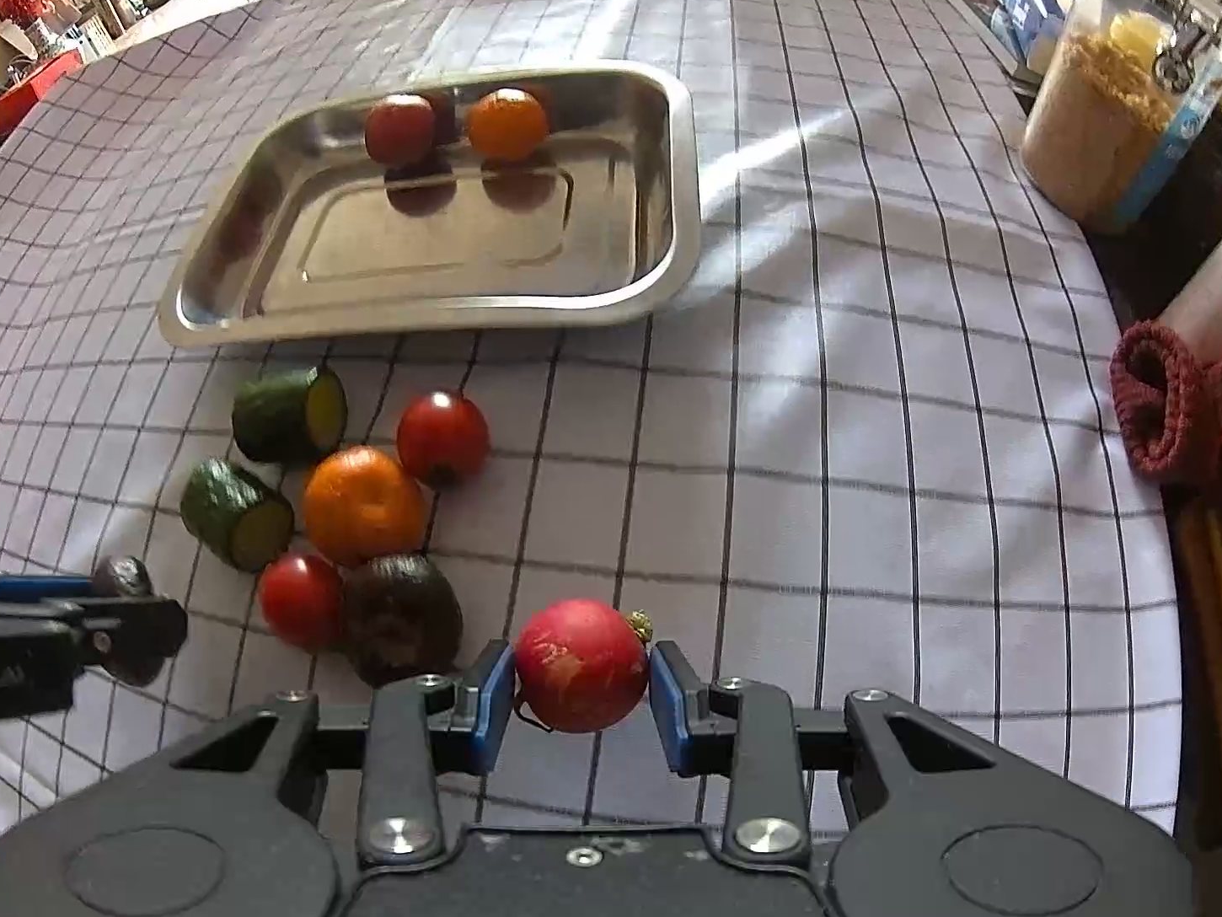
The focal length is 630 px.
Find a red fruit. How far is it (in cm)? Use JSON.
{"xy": [579, 657], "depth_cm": 13.4}
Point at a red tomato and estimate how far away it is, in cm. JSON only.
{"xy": [443, 445], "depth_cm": 20.9}
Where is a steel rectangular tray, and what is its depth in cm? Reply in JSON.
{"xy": [317, 243], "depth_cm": 29.3}
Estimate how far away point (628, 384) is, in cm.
24.1
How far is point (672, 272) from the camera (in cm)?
22.1
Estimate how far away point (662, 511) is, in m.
0.22
